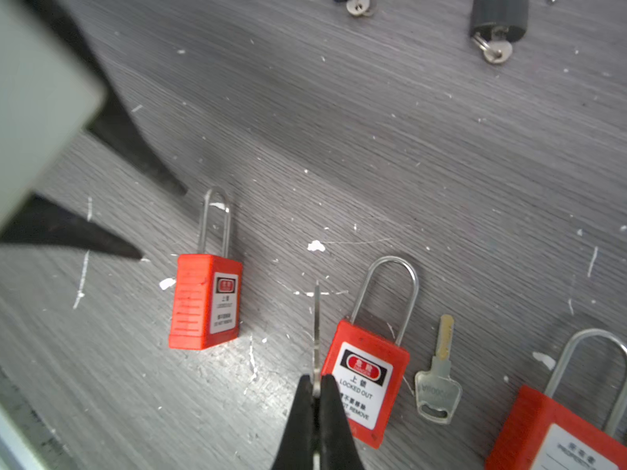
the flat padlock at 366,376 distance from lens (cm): 13
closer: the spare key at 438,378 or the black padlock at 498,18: spare key
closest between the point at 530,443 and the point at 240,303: point at 530,443
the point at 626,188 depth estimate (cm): 15
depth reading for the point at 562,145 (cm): 16
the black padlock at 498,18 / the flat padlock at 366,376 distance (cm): 22
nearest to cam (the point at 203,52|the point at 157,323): point at 157,323
